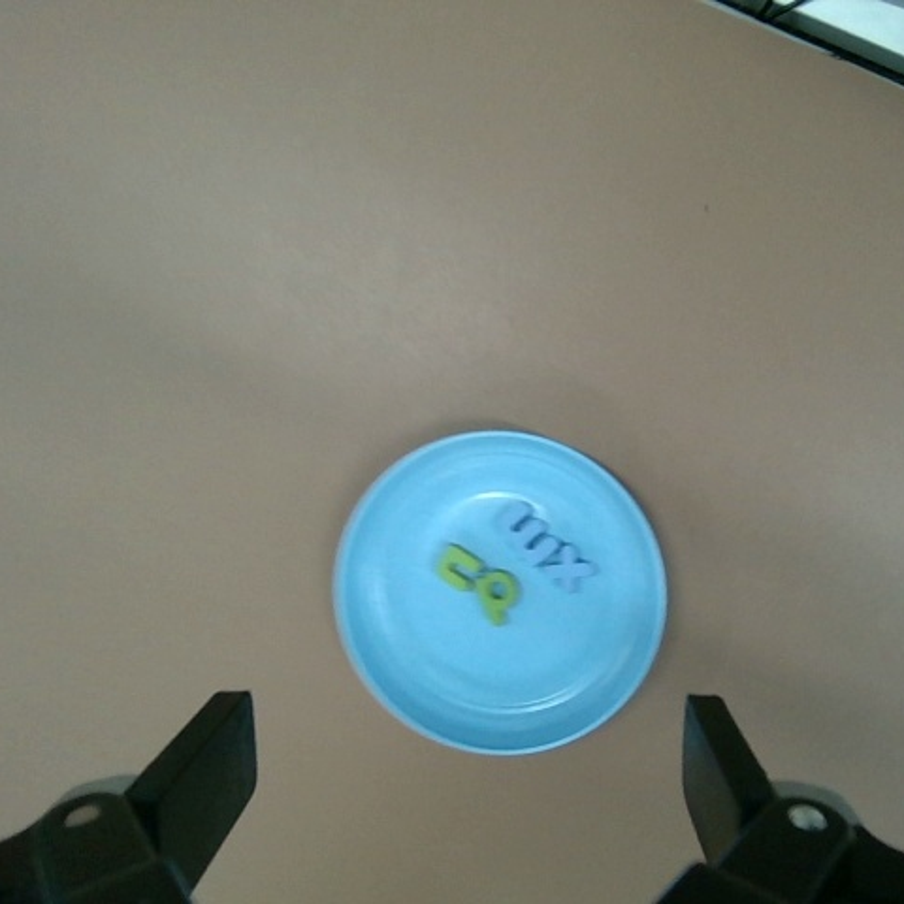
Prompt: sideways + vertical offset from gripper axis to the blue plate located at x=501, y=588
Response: Right 0.2 centimetres, down 4.4 centimetres

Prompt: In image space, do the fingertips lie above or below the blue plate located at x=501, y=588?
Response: Below

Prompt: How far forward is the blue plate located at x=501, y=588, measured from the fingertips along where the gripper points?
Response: Approximately 29.3 centimetres

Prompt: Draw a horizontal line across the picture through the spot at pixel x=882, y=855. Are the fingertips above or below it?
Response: Above

